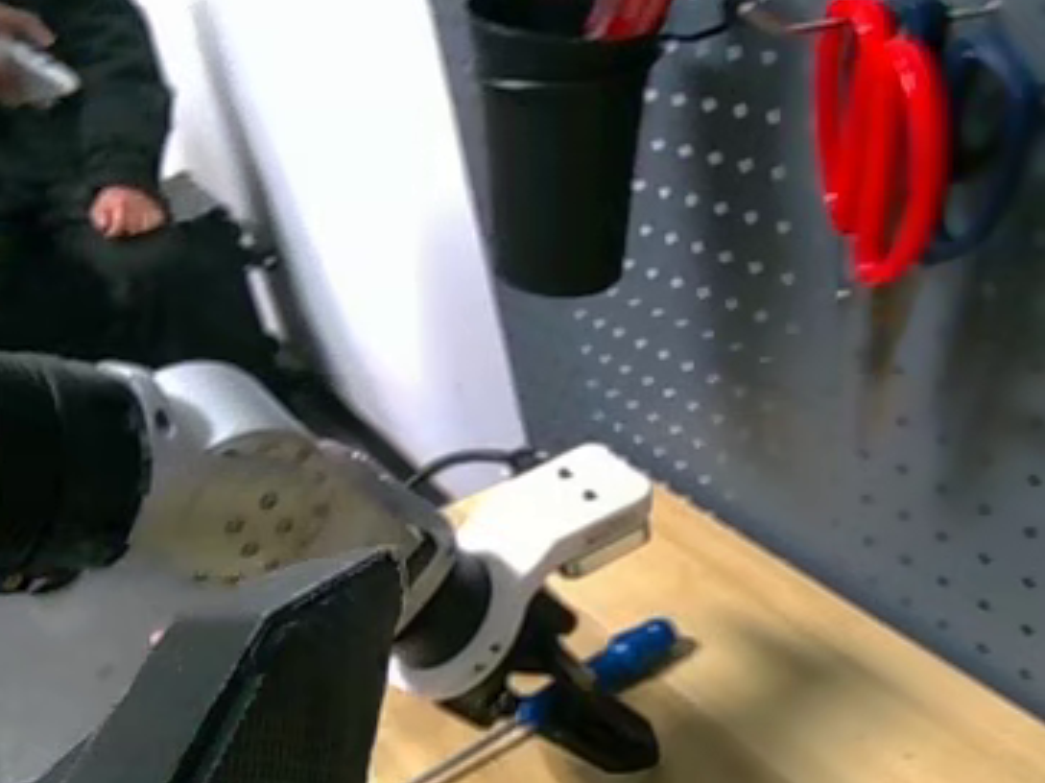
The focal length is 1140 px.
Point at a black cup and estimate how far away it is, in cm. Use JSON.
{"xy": [531, 107], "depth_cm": 45.1}
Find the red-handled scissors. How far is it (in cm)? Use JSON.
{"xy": [882, 102], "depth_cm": 34.4}
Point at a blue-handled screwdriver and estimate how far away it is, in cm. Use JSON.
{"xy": [631, 654], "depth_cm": 54.2}
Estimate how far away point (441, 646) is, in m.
0.415
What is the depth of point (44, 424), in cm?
28.2
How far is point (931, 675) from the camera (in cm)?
52.3
